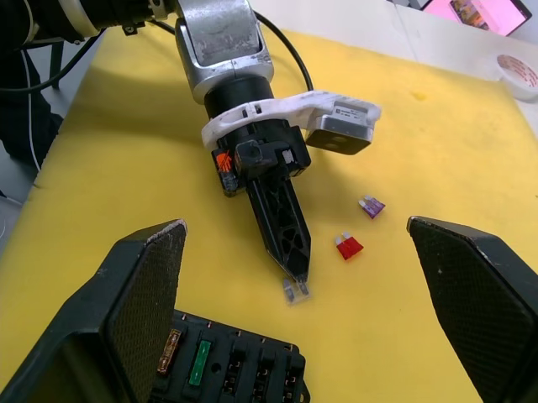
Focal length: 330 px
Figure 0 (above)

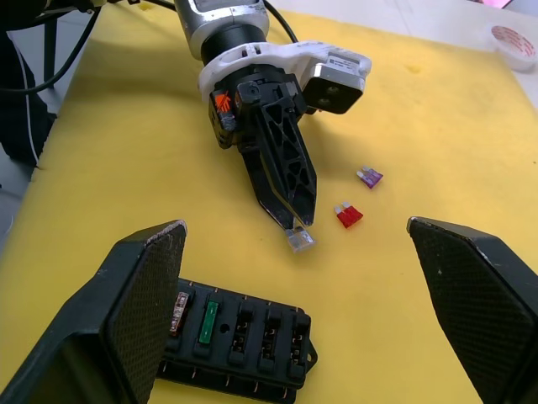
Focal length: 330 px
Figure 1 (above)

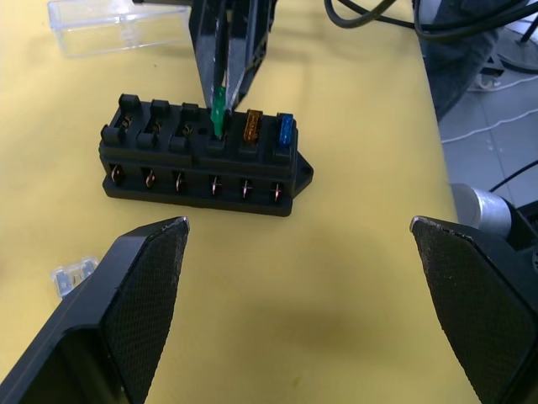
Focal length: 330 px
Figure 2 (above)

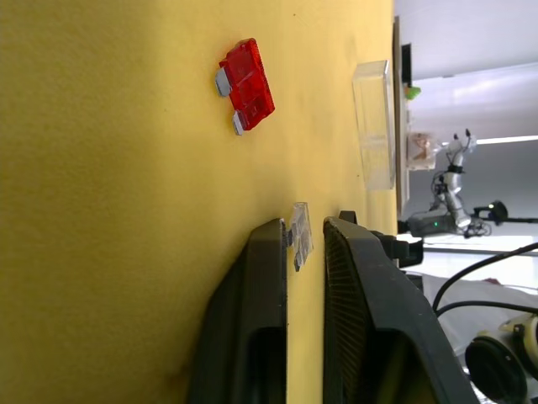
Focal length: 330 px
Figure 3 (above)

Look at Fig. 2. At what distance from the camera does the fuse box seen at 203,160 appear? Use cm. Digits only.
15.0
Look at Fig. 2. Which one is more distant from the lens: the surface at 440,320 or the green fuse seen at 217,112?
green fuse seen at 217,112
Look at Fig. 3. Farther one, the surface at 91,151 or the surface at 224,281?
surface at 224,281
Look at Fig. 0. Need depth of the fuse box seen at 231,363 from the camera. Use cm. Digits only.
17.0
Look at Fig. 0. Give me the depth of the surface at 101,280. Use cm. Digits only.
6.5
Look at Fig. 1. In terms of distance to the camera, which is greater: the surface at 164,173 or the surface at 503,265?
surface at 164,173
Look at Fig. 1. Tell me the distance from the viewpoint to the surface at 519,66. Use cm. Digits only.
52.4
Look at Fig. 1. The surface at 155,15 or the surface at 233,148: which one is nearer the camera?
surface at 233,148
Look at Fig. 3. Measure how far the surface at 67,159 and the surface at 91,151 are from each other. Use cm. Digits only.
0.4
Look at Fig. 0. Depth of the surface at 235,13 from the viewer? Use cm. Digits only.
21.3
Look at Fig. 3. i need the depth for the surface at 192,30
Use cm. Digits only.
7.0
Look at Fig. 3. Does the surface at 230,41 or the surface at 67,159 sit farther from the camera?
surface at 230,41
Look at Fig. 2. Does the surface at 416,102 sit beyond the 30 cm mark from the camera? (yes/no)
No.
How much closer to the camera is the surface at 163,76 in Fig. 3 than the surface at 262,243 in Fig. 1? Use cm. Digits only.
16.5
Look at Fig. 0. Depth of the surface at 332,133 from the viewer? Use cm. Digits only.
22.1
